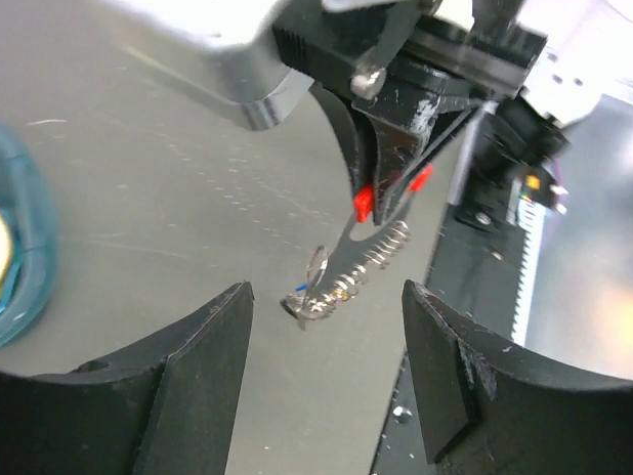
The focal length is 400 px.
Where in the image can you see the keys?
[338,276]

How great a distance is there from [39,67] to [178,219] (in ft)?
0.96

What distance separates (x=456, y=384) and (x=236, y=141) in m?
0.48

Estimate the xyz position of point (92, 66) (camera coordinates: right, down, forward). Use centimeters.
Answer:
(-30.2, -23.1, 54.0)

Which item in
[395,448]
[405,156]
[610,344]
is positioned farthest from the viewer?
[610,344]

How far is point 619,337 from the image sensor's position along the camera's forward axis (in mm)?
480

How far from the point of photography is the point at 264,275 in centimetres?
45.4

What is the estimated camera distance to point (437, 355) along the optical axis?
0.327 ft

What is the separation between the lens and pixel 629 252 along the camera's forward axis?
0.54 meters

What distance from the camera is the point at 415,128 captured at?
117 mm

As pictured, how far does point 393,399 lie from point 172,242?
298mm

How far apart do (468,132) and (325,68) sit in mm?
531

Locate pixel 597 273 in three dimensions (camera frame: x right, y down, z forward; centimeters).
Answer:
(36.9, 4.8, 51.4)

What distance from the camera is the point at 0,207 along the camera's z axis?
413mm

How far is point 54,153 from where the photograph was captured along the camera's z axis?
1.573 ft

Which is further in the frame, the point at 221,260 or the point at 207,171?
the point at 207,171

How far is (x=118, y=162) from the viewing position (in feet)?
1.60

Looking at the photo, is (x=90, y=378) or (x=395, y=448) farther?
(x=395, y=448)
